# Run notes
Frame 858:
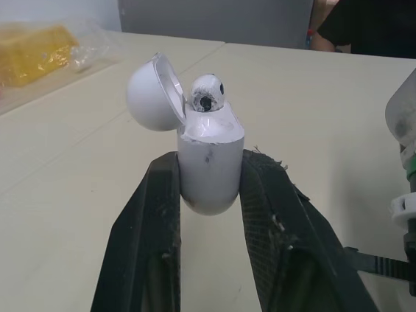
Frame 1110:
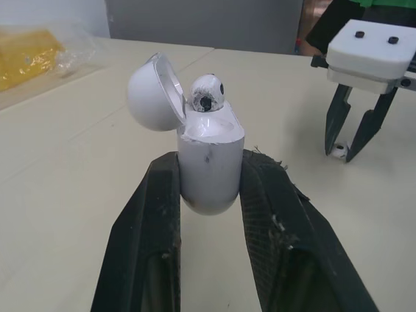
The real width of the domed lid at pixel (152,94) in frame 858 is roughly 17 mm.
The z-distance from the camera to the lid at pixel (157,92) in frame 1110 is 79 mm.
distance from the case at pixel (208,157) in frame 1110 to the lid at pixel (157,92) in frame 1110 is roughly 23 mm
